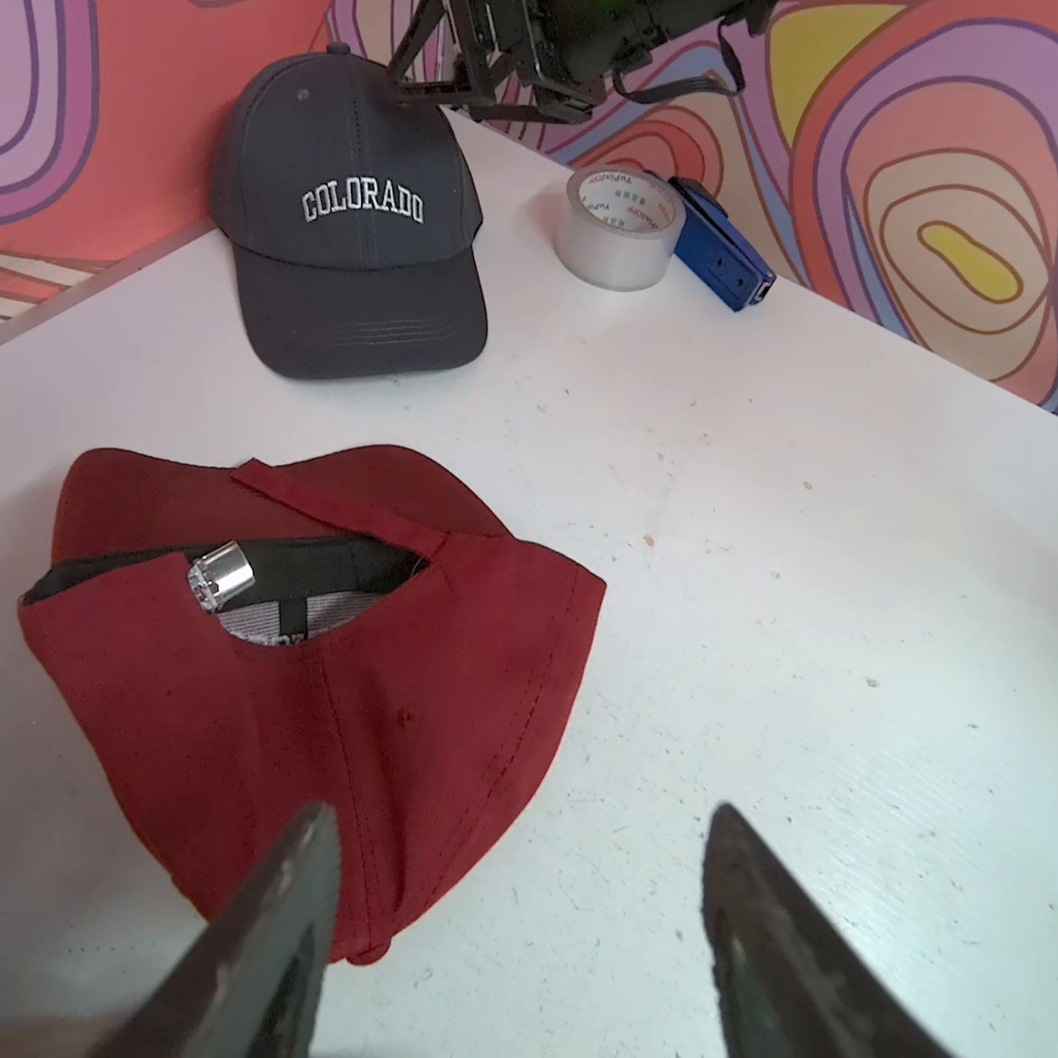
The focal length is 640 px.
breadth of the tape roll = 9cm.
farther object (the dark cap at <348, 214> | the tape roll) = The tape roll.
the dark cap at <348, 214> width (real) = 18cm.
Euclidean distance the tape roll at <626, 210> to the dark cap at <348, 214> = 24cm.
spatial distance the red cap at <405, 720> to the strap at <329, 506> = 11cm.
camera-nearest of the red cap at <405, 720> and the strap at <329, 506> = The red cap.
